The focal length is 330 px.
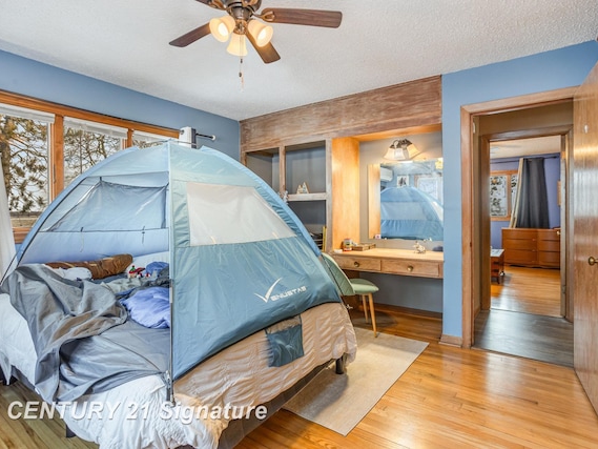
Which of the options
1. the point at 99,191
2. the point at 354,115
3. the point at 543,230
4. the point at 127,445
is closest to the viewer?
the point at 127,445

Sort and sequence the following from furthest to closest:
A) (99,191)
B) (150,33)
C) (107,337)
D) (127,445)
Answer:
(99,191), (150,33), (107,337), (127,445)

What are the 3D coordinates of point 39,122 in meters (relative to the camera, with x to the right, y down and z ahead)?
(-2.08, -0.82, 2.78)

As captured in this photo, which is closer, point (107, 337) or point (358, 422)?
point (107, 337)

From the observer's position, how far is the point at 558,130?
10.6 feet

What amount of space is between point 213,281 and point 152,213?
5.91 feet

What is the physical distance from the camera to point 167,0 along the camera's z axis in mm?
1868

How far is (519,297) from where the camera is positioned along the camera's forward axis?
168 inches

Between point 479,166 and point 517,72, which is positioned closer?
point 517,72

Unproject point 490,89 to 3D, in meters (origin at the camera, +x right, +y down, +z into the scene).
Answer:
(1.53, -1.08, 2.61)

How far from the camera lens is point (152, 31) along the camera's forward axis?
2195mm

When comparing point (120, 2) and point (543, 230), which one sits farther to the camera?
point (543, 230)

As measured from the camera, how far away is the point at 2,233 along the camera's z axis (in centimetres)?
246

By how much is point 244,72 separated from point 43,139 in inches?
67.8

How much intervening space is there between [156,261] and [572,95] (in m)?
3.59

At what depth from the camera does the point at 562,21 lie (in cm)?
200

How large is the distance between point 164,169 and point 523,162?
6.76 m

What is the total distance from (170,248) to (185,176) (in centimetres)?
45

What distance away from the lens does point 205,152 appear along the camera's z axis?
215cm

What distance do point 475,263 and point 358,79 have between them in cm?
227

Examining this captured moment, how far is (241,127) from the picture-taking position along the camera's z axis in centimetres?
429

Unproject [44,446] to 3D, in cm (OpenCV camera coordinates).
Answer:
(-128, 112, 175)

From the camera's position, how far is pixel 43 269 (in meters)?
2.26
